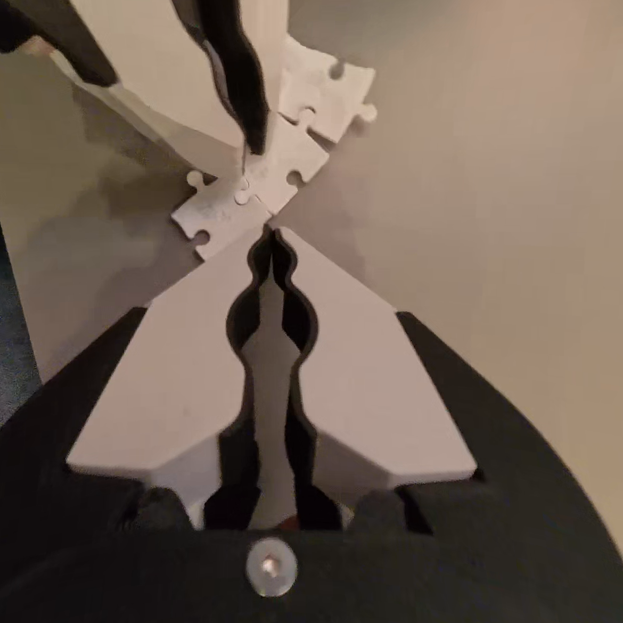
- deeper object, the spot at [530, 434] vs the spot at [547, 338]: the spot at [547, 338]
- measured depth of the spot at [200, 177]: 14.6 centimetres
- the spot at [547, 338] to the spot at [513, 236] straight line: 3.8 centimetres
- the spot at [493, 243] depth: 16.0 centimetres
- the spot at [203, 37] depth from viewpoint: 12.6 centimetres
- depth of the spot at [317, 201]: 15.3 centimetres
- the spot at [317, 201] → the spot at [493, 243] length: 6.5 centimetres
